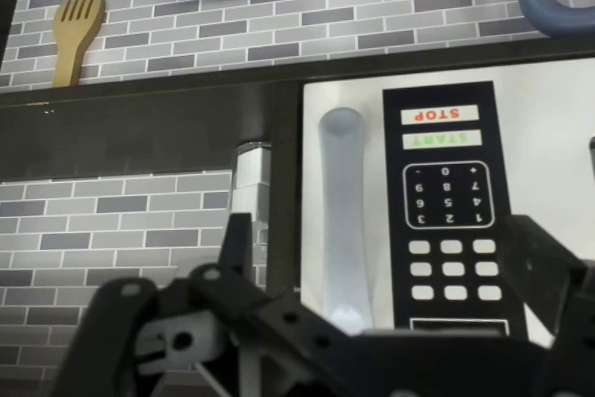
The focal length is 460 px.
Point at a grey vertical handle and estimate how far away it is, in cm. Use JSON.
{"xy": [341, 129], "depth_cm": 18.2}
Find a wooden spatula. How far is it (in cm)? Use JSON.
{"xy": [81, 10], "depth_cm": 41.9}
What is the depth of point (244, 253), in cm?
12.8
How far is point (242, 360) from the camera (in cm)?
9.8
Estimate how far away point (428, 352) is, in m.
0.091
